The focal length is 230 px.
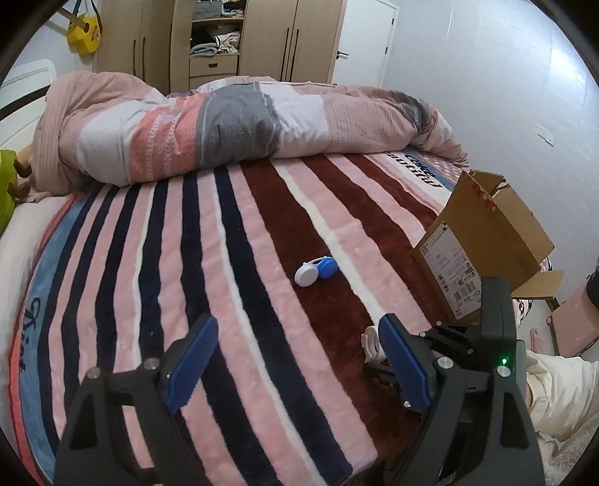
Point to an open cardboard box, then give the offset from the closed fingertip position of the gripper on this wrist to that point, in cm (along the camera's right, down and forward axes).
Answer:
(483, 243), offset (22.2, -4.6, 7.9)

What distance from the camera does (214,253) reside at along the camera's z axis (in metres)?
0.309

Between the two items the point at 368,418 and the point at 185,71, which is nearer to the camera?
the point at 368,418

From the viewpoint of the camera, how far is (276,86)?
0.738 metres

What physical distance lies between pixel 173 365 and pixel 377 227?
14.78 inches

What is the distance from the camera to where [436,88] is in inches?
63.38

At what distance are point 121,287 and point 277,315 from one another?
22.5cm

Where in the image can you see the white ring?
(371,342)

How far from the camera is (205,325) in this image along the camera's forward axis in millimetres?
100

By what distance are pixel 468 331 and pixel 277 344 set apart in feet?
0.730

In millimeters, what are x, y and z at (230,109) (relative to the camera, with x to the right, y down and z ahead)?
(-155, -327, 433)

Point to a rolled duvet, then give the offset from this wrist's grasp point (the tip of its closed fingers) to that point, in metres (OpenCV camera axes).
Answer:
(225, 123), offset (-0.158, -0.313, 0.289)

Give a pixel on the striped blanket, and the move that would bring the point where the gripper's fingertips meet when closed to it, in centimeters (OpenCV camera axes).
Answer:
(225, 262), offset (-10.0, -2.2, 17.1)

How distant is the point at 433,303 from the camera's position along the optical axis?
295 mm

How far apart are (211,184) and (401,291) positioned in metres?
0.414

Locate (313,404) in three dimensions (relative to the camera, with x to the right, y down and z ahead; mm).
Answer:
(15, 155, 198)

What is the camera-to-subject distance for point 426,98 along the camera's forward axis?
70.35 inches

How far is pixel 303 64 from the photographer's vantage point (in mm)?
1522

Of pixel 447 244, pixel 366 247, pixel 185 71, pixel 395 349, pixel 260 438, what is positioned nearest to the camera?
pixel 395 349

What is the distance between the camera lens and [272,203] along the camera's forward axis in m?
0.404

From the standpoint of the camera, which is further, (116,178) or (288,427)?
(116,178)
